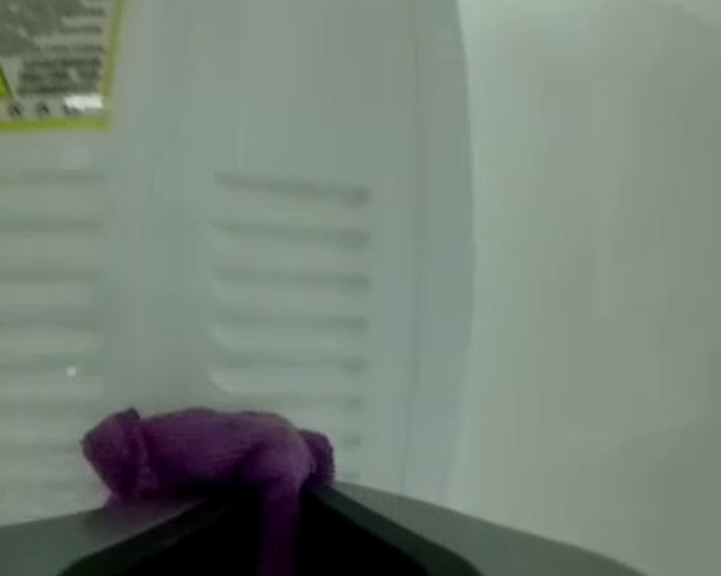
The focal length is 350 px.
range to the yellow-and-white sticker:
0.06 meters
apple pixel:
Not visible
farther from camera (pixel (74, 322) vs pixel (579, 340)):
Pixel (579, 340)
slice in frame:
No
